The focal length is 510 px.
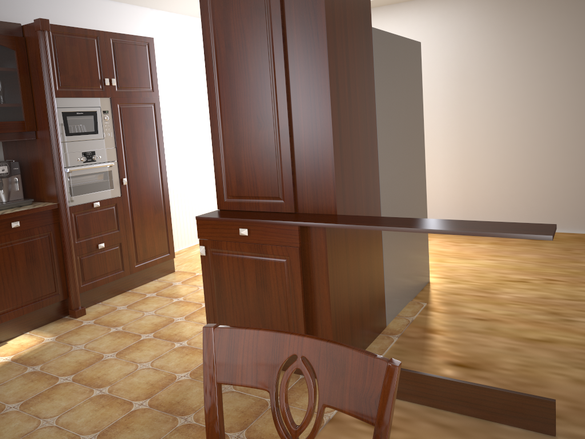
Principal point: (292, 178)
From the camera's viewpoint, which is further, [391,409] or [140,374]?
[140,374]

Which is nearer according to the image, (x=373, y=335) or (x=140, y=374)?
(x=140, y=374)

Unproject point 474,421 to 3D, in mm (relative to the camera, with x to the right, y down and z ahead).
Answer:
(746, 994, 2072)

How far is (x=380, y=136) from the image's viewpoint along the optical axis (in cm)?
294

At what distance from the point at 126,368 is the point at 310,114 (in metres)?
1.68

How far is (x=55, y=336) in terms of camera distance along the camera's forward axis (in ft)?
10.6

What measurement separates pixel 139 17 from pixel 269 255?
11.0 feet

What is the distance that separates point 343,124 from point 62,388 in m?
1.94

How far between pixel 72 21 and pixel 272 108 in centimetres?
261

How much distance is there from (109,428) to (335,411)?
98 centimetres

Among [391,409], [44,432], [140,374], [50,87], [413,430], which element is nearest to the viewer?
[391,409]

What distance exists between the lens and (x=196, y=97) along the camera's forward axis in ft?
18.1

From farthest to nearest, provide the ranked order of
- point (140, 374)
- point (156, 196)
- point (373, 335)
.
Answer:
point (156, 196) > point (373, 335) > point (140, 374)

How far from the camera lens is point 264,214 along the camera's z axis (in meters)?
2.59

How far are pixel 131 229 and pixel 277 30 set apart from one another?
229cm

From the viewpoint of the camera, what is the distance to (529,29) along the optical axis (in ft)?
16.0

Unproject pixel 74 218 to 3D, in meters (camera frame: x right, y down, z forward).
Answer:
(-1.56, 0.28, 3.60)

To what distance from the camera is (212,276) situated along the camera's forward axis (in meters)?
2.68

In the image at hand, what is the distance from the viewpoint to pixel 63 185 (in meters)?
3.44

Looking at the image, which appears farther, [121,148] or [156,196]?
[156,196]

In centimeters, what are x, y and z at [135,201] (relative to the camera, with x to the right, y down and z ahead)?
(-127, 18, 406)

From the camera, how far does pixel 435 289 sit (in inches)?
143

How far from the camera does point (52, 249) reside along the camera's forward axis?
3.46 meters
